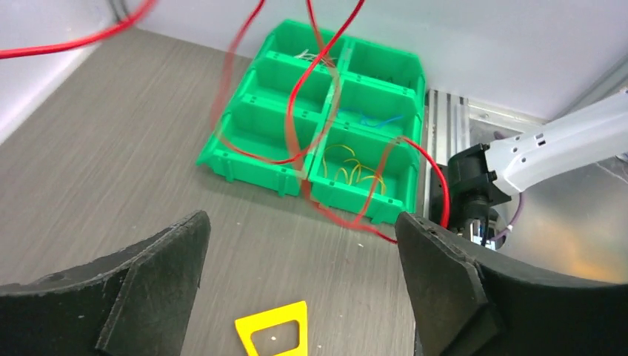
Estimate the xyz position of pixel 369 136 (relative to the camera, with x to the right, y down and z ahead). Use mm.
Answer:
(92, -69, 526)

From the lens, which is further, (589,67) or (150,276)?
(589,67)

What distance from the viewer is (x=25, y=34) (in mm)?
545

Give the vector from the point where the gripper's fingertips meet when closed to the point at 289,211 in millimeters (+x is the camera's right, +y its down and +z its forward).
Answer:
(-37, 34, 374)

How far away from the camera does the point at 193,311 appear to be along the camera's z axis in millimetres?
428

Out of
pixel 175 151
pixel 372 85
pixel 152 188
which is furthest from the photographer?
pixel 372 85

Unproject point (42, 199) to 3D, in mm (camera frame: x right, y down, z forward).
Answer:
(-410, 31, 479)

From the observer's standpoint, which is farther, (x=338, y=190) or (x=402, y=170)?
(x=402, y=170)

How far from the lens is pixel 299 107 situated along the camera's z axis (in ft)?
2.108

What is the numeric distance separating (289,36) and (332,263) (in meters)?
0.482

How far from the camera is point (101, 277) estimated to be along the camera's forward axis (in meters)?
0.073

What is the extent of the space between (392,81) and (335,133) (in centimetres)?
26.0

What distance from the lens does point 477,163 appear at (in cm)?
44.2

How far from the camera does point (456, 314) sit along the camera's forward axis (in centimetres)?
9.2

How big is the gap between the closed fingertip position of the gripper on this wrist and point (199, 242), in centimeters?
4.8

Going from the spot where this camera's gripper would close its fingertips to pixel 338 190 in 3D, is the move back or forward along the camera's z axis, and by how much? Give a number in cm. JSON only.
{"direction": "forward", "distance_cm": 32.8}

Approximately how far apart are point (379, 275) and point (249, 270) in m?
0.196

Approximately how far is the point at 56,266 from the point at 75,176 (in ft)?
0.480

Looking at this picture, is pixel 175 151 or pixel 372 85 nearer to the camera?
pixel 175 151

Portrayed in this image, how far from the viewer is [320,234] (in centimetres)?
50.9

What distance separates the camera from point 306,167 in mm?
475

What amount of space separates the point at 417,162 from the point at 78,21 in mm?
720

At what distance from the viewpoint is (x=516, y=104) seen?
2.330 ft

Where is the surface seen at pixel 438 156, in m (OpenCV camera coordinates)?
(0.245, -0.043, 0.626)

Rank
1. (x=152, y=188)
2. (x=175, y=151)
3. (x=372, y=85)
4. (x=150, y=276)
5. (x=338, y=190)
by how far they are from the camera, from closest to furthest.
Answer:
1. (x=150, y=276)
2. (x=338, y=190)
3. (x=152, y=188)
4. (x=175, y=151)
5. (x=372, y=85)

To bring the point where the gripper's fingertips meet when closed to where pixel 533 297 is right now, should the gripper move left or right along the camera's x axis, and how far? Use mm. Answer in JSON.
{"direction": "right", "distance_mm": 45}

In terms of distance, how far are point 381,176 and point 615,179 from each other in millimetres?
507
